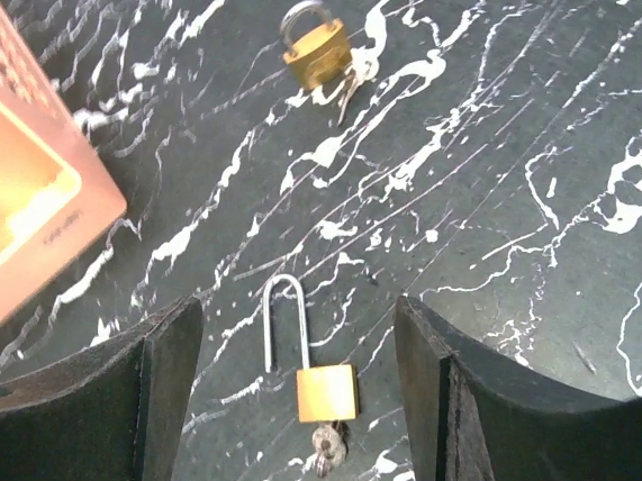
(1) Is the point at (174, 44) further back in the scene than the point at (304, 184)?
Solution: yes
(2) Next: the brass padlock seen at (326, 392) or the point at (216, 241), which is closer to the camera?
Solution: the brass padlock seen at (326, 392)
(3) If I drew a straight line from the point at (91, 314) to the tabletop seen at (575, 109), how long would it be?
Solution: 304 millimetres
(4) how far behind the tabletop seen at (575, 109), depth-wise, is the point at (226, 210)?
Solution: 43 millimetres
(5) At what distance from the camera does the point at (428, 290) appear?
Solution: 251 millimetres
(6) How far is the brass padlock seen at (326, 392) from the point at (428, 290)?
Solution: 73 millimetres
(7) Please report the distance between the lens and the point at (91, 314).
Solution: 305 millimetres
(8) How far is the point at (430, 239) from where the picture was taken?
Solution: 258 millimetres
